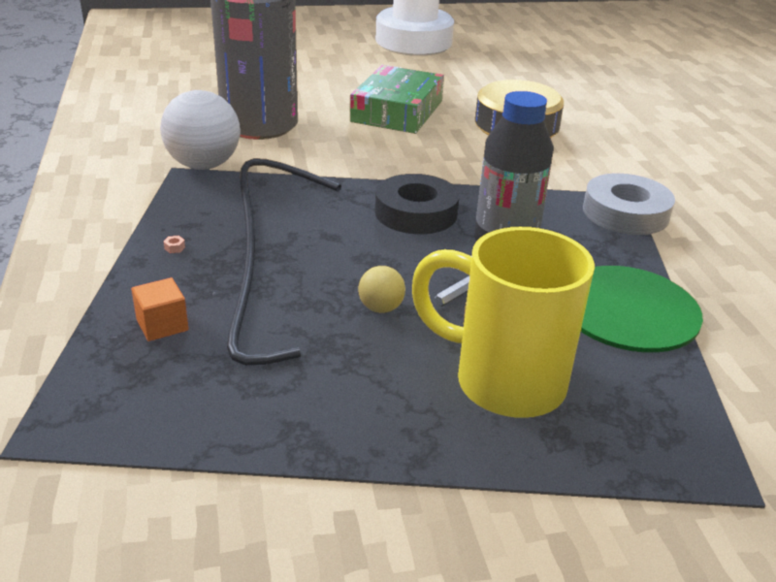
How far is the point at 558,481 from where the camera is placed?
0.438m

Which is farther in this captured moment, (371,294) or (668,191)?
(668,191)

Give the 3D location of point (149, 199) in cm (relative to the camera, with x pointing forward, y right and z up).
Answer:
(67.7, -19.5, 7.5)

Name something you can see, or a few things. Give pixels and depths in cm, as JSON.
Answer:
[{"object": "ball", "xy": [200, 130], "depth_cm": 67.5}]

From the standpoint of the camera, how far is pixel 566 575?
1.287 feet

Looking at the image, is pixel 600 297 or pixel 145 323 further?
pixel 600 297

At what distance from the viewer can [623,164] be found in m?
0.768

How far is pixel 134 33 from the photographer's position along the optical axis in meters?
1.021

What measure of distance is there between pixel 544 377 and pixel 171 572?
0.723 feet

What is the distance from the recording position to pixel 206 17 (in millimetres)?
1084

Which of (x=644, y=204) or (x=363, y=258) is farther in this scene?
(x=644, y=204)

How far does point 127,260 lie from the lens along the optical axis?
59.7cm

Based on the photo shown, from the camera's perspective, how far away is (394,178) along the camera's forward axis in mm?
678

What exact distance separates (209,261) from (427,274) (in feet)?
0.626

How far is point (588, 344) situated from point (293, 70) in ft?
1.293

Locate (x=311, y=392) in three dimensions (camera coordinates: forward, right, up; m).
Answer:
(0.488, -0.045, -0.060)

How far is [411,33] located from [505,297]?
623mm

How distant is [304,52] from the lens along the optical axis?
0.987 metres
